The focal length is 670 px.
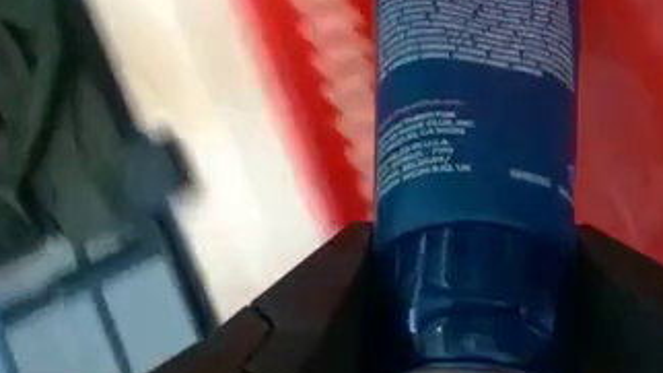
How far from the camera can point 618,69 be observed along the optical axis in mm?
151

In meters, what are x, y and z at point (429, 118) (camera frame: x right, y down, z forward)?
(0.014, -0.010, 0.093)

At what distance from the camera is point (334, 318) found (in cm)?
7.4

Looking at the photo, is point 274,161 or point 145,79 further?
point 145,79

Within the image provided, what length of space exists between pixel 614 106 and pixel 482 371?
97 mm

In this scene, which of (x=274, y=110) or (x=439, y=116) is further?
(x=274, y=110)

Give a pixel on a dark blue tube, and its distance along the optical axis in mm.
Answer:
[474, 141], 91 mm

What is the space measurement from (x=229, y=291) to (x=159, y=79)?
0.09 meters

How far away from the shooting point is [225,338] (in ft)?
0.23

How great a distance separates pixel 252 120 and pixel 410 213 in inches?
6.41

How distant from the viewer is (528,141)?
0.301 feet

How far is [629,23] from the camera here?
0.15m

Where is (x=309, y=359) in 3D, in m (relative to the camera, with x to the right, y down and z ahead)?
(-0.002, 0.016, 0.065)

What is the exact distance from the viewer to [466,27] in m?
0.10

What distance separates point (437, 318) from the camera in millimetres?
84

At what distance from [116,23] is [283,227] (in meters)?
0.11

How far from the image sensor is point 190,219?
0.29m

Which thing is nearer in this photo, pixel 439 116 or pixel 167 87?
pixel 439 116
